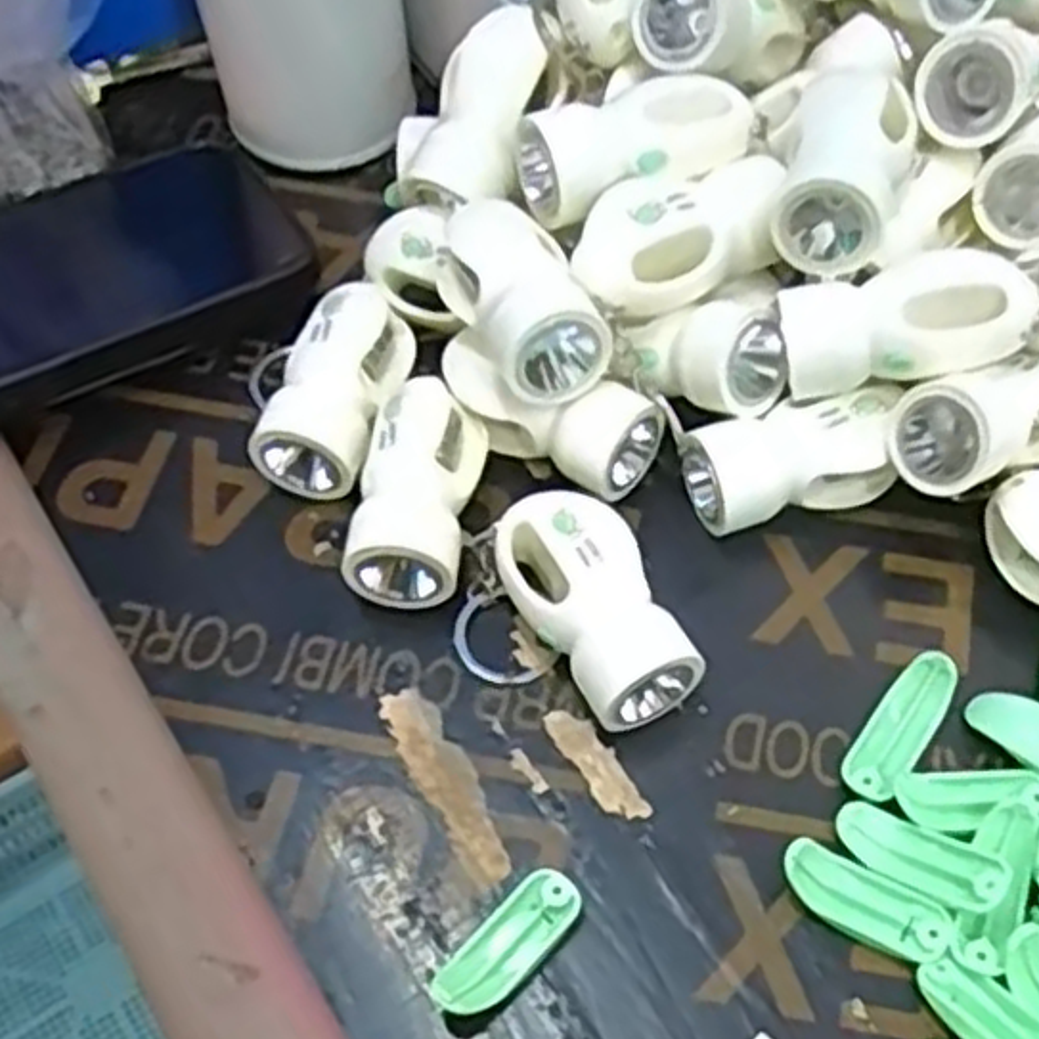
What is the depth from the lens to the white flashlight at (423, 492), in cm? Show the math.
Opposite edges: (439, 379), (384, 607)
True span parallel to the image plane: about 6.4 cm
Span in pixels = sqrt((439 - 384)^2 + (607 - 379)^2) = 235 px
Focal length: about 1210 px
Distance from the camera = focal length * true span / span in pixels = 1210 * 6.4 / 235 = 33.0 cm
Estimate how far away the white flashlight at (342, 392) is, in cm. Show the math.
Opposite edges: (375, 285), (273, 485)
True span parallel to the image plane: about 6.5 cm
Span in pixels = sqrt((375 - 273)^2 + (485 - 285)^2) = 225 px
Distance from the camera = focal length * true span / span in pixels = 1210 * 6.5 / 225 = 35.0 cm
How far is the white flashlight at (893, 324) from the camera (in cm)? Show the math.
Opposite edges: (784, 347), (1038, 292)
True span parallel to the image plane: about 6.9 cm
Span in pixels = sqrt((1038 - 784)^2 + (347 - 292)^2) = 260 px
Distance from the camera = focal length * true span / span in pixels = 1210 * 6.9 / 260 = 32.1 cm
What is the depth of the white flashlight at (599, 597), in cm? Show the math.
Opposite edges: (530, 495), (658, 720)
True span parallel to the image plane: about 6.7 cm
Span in pixels = sqrt((658 - 530)^2 + (720 - 495)^2) = 259 px
Distance from the camera = focal length * true span / span in pixels = 1210 * 6.7 / 259 = 31.3 cm
